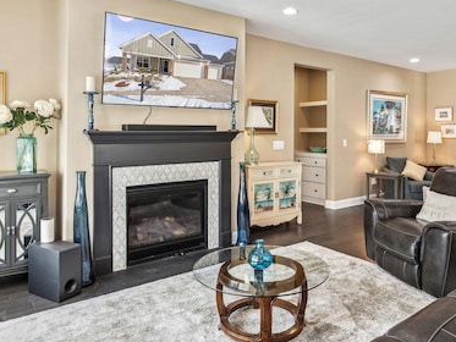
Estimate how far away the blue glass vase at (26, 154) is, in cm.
330.5
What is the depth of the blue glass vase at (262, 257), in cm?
230.1
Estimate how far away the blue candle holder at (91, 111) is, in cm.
334.6
